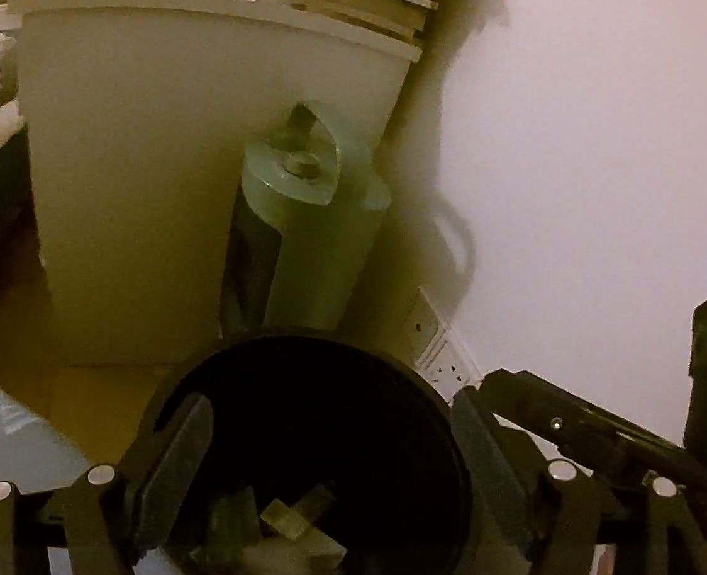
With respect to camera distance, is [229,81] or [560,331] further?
[229,81]

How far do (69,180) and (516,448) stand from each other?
63.3 centimetres

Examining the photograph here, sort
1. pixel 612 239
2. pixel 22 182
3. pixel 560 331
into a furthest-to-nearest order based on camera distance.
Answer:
pixel 22 182 → pixel 560 331 → pixel 612 239

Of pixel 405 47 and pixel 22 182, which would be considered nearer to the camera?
pixel 405 47

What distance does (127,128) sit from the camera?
0.446 metres

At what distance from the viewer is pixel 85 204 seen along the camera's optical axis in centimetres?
49.4

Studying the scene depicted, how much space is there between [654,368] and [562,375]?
0.107 meters

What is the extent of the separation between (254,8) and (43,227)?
47.4 cm

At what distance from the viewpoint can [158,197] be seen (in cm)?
53.6

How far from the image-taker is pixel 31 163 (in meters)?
0.412

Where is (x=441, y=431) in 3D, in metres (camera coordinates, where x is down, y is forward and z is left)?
(0.132, 0.335, -0.083)

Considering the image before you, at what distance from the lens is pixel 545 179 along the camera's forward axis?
382mm

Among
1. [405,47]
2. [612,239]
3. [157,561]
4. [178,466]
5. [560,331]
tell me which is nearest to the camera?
[178,466]

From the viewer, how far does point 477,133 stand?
471 millimetres

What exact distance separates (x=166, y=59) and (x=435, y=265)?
0.471m

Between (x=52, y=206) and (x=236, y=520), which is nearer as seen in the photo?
(x=236, y=520)

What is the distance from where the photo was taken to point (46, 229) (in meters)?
0.491

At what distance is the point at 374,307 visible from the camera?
0.685 meters

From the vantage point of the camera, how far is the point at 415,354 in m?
0.572

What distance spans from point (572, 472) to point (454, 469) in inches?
10.74

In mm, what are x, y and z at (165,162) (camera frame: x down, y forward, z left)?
(-185, 503, 274)

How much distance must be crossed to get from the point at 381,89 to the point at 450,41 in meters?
0.137

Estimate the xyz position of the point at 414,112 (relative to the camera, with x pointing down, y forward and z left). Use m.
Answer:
(-0.286, 0.588, -0.103)
